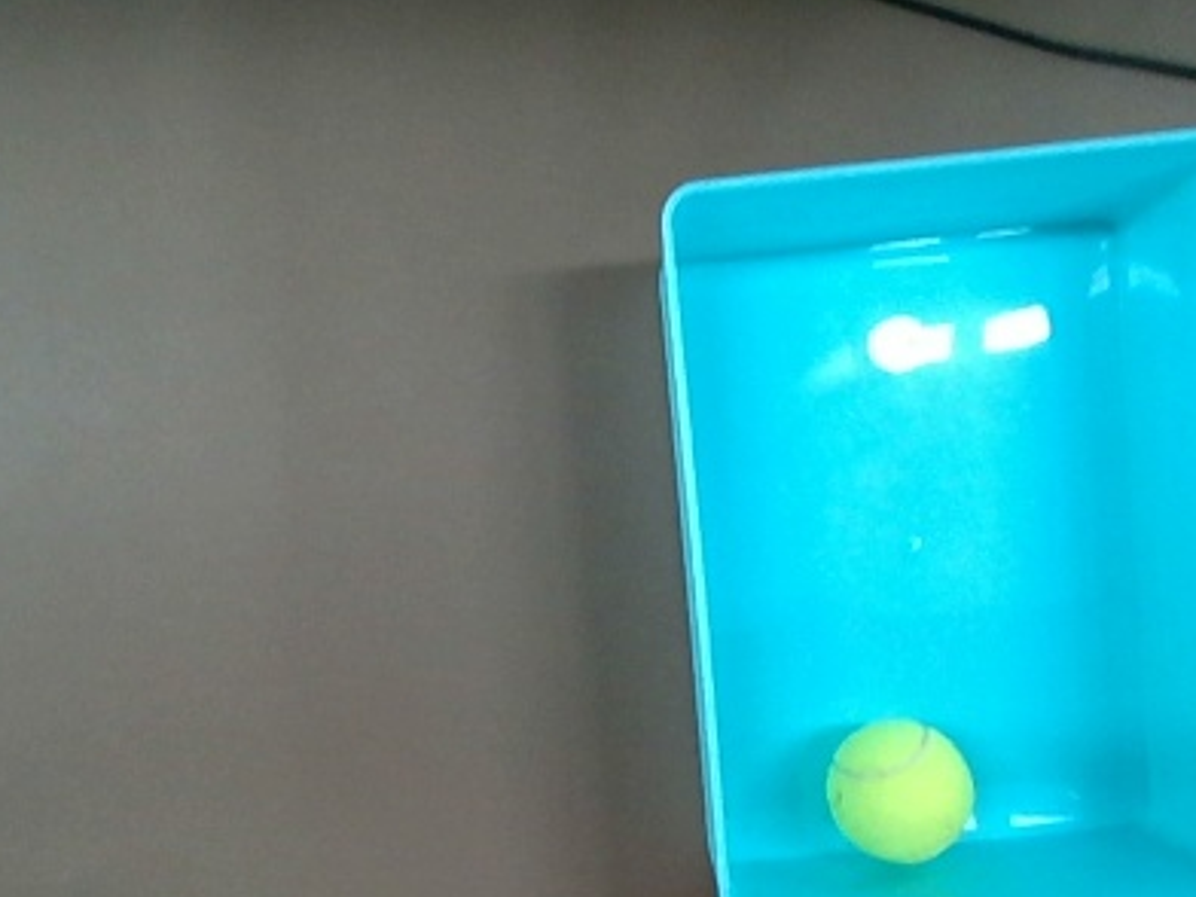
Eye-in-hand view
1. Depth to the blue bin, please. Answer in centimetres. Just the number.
58.0
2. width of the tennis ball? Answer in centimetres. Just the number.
6.7
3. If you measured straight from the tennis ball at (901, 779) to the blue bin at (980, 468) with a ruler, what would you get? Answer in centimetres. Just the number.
15.9
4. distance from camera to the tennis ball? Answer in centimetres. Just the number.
55.3
